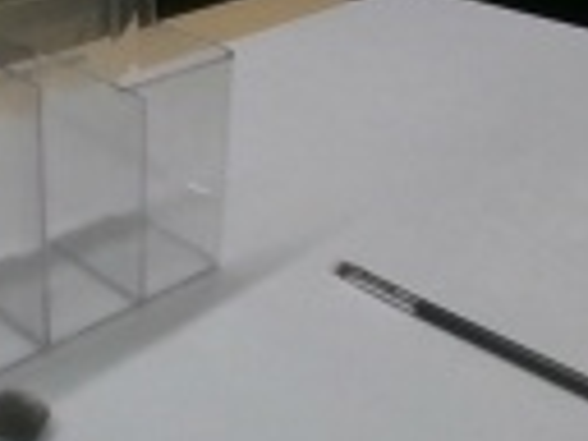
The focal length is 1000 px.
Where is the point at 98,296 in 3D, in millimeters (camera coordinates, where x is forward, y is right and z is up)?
(331, -66, -26)

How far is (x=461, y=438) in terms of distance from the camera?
308 mm

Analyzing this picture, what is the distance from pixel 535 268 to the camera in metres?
0.398

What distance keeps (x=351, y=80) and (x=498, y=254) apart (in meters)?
0.184

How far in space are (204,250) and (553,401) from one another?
124mm

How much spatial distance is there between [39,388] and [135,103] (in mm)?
94

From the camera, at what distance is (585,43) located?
2.096 feet

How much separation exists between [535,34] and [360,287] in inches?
12.93

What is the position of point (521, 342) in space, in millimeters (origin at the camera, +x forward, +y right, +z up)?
(355, 73, -40)

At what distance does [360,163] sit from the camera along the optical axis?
466mm

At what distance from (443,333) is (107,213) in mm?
121

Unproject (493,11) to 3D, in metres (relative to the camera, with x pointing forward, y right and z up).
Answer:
(0.687, 0.128, 0.138)

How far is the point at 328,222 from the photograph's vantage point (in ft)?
1.361

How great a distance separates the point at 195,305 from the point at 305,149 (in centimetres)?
14.1

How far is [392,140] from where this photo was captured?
1.616 feet

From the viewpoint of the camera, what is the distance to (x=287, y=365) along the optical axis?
329 mm

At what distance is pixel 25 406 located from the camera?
28.5cm

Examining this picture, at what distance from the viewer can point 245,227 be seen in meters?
0.407
